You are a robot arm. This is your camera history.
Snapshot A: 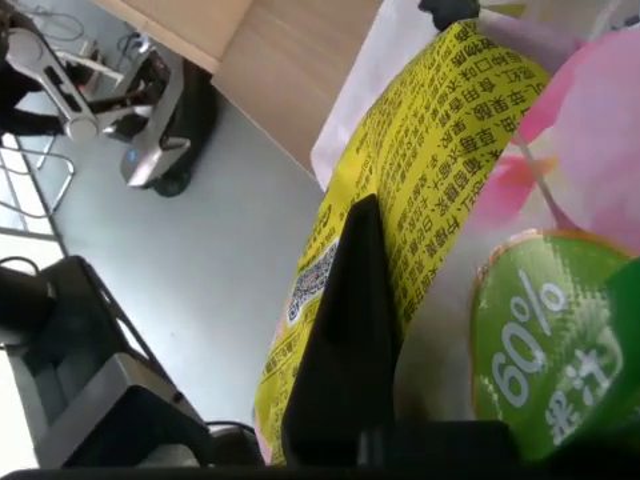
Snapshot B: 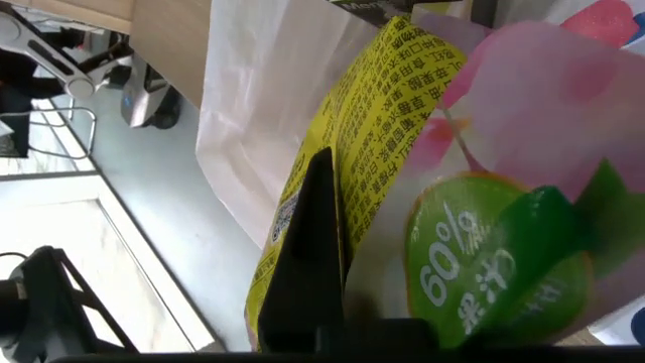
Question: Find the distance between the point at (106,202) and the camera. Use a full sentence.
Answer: From the lens, the point at (106,202) is about 2.22 m away.

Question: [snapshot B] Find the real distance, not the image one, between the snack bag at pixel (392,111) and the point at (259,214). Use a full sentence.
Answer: The distance of the snack bag at pixel (392,111) from the point at (259,214) is about 0.15 m.

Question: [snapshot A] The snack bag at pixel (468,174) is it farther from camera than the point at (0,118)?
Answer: No

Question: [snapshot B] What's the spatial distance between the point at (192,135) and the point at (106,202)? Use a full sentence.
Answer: distance from the point at (192,135) to the point at (106,202) is roughly 1.06 m

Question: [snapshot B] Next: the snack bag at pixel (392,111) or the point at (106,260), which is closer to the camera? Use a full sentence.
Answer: The snack bag at pixel (392,111) and the point at (106,260) differ in depth, and the closer of them is the snack bag at pixel (392,111).

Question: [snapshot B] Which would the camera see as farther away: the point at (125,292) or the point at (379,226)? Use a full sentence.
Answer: Given the point at (125,292) and the point at (379,226), the farther one from the lens is the point at (125,292).

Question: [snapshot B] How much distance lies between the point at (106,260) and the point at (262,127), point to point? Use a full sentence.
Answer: The direct distance between the point at (106,260) and the point at (262,127) works out to 2.22 m.

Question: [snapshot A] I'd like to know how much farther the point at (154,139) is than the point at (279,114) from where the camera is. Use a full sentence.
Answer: The depth of the point at (154,139) minus the depth of the point at (279,114) comes out to 1.16 m.

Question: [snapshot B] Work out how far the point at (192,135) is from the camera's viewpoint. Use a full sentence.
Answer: In camera coordinates, the point at (192,135) has a depth of 1.65 m.

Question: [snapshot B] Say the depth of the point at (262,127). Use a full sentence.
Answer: The distance from the camera to the point at (262,127) is 0.25 m.

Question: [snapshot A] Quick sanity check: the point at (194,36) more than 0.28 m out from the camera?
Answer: Yes

